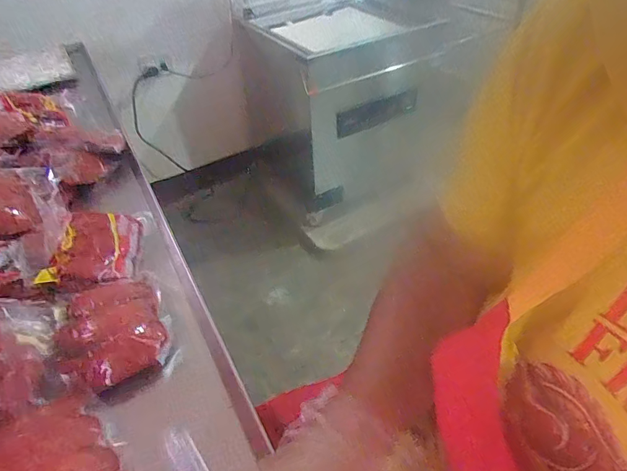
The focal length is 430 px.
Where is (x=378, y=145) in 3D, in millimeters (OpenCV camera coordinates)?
(235, -325, 1553)

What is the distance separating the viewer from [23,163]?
1.964 feet

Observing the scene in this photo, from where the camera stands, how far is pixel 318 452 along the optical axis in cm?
28.4

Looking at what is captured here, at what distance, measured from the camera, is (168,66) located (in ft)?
4.692

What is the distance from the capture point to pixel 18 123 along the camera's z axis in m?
0.653

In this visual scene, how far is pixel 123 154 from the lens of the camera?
2.262 ft

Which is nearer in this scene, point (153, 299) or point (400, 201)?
point (153, 299)

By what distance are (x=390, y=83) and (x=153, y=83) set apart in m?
0.832

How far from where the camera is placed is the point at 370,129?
151.4 cm

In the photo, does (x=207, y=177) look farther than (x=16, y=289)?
Yes

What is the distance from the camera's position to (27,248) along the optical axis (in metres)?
0.483

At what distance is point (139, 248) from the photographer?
0.531 m

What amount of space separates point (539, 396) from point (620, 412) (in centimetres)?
5.2

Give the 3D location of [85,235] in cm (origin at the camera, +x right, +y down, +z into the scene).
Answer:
(-27.0, 0.0, 50.5)

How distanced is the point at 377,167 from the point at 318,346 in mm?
682

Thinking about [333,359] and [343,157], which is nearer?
[333,359]

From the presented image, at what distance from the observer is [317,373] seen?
125.3cm

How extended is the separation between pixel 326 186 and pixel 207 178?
0.580 meters

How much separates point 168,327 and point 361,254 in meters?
1.239

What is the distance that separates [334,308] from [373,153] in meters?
0.573

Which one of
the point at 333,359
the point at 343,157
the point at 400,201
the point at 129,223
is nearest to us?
the point at 129,223

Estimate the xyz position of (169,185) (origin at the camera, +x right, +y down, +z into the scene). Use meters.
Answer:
(-0.570, -0.197, 1.693)

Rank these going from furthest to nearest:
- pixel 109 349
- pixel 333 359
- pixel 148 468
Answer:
pixel 333 359 > pixel 109 349 > pixel 148 468
